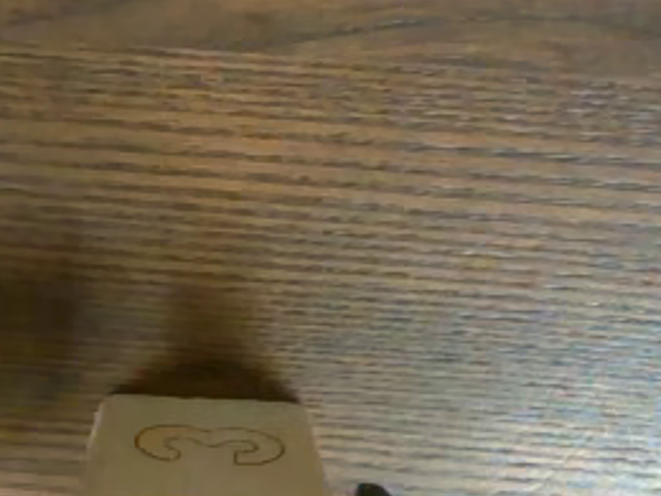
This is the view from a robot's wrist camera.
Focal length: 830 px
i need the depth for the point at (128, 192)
10.9 centimetres.
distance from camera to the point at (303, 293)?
11.6 centimetres.
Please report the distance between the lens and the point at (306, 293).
11.6 centimetres.
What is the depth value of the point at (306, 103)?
11.0 centimetres.
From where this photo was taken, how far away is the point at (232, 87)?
10.9 centimetres.
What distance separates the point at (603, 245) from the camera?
12.0 centimetres.
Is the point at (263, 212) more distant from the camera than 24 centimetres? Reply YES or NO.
NO.
